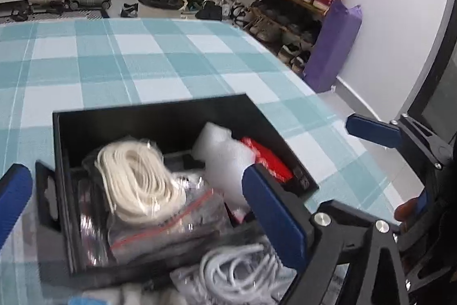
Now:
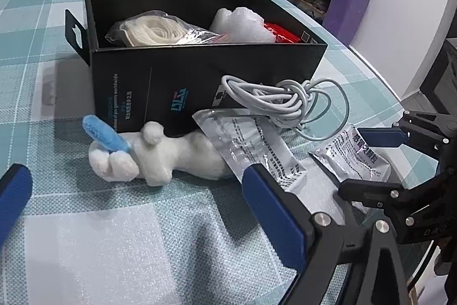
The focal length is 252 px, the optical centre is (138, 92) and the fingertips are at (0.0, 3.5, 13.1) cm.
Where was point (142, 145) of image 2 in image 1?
out of view
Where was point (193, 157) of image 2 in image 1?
out of view
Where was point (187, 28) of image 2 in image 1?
[170, 172]
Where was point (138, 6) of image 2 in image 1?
[116, 131]
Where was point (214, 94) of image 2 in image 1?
[194, 251]
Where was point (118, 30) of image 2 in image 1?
[96, 168]
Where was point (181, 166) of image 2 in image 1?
out of view
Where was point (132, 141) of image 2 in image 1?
out of view
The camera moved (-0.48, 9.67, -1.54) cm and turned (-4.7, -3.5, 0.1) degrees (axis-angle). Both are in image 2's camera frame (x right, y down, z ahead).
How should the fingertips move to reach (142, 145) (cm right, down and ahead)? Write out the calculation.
In image 1: out of view, so can't triangulate
Depth by eye ≈ 13.2 cm
Right of the camera = (x - centre x) × depth / focal length = (142 - 138) × 13.2 / 252 = 0.2 cm
Down from the camera = (y - centre y) × depth / focal length = (145 - 92) × 13.2 / 252 = 2.8 cm
Offset = (right, down, depth) - fingertips = (0.2, 2.8, 13.2) - (0.0, 3.5, 13.1) = (0.2, -0.7, 0.1) cm
Would the fingertips close on that exact spot? yes
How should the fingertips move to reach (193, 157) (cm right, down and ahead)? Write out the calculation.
In image 1: out of view, so can't triangulate
Depth by eye ≈ 14.2 cm
Right of the camera ≈ 3.2 cm
Down from the camera ≈ 3.8 cm
Offset = (right, down, depth) - fingertips = (3.2, 3.8, 14.2) - (0.0, 3.5, 13.1) = (3.2, 0.3, 1.1) cm
Would the fingertips close on that exact spot? maybe
